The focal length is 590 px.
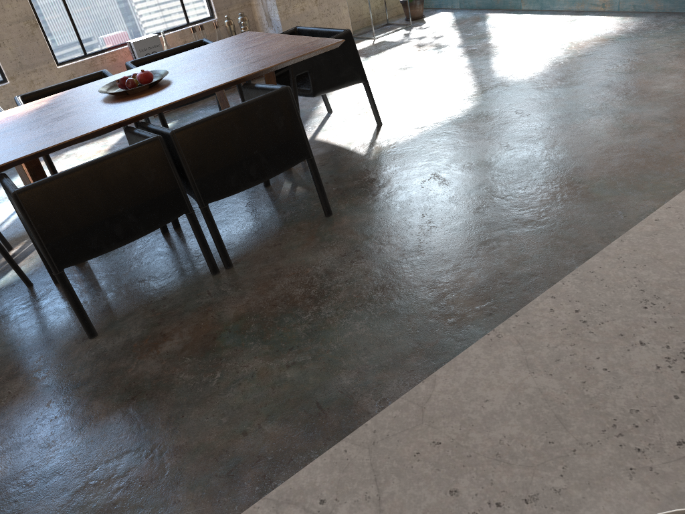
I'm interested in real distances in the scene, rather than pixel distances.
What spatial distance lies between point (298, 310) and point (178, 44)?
4.81 metres

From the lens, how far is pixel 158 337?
8.84 ft

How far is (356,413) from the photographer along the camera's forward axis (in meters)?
2.07

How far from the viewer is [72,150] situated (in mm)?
5520

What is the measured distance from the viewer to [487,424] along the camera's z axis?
0.73 m

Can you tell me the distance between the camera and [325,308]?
2635 mm

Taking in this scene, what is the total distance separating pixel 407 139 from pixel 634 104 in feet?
4.92

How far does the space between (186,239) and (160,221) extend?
618 millimetres

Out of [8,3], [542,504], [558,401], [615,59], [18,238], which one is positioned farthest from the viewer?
[8,3]

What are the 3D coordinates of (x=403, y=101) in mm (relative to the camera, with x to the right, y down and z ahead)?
(497, -1276, 4866)

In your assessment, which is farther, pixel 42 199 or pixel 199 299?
pixel 199 299

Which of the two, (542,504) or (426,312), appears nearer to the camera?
(542,504)

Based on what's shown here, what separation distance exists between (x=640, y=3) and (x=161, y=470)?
236 inches

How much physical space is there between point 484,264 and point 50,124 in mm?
2476

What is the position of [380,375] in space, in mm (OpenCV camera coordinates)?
(143, 440, 2210)

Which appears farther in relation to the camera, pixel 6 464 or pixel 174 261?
pixel 174 261

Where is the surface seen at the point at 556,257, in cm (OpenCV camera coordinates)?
(95, 0, 262)

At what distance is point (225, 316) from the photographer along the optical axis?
8.97 ft

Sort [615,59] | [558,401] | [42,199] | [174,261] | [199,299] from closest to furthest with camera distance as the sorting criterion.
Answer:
[558,401] → [42,199] → [199,299] → [174,261] → [615,59]

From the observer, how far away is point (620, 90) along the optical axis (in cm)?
415

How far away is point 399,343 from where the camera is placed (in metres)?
2.34

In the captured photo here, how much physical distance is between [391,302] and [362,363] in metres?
0.38

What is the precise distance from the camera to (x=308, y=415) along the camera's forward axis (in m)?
2.11
